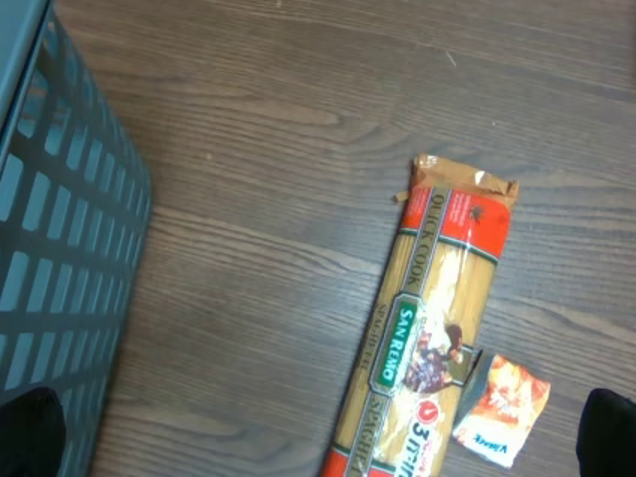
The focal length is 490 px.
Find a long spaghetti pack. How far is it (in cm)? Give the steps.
Position in the image: (413, 365)
Endpoints: (367, 331), (473, 364)
Span in the image = sqrt((473 - 367)**2 + (364 - 331)**2) = 111 px
Real span ~ 8.6 cm
Depth = focal length * real span / span in the image = 490 * 8.6 / 111 = 38.0 cm
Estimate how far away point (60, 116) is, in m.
0.236
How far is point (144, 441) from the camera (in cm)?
39.5
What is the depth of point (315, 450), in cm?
39.4
